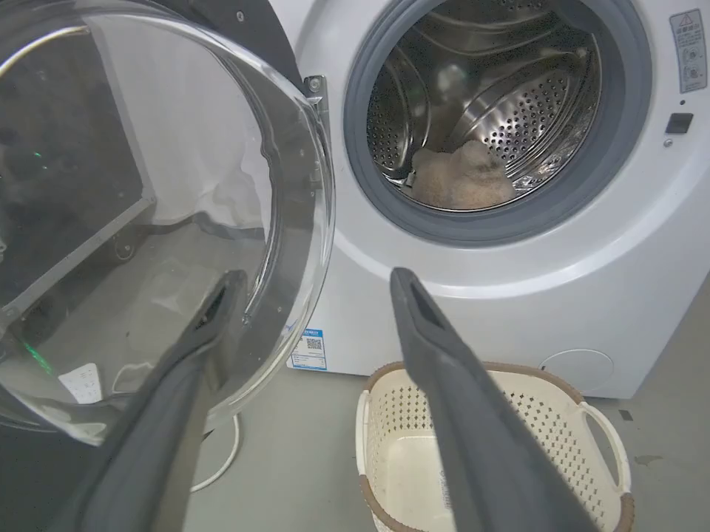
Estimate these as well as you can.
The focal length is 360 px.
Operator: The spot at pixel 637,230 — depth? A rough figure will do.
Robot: I'd estimate 474 mm.
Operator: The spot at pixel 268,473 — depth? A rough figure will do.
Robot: I'd estimate 573 mm.
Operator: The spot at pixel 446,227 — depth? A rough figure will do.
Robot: I'd estimate 523 mm.
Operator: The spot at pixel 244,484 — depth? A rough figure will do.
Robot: I'd estimate 561 mm.
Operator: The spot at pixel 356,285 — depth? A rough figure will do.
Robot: I'd estimate 569 mm.
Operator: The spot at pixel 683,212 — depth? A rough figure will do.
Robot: I'd estimate 444 mm.
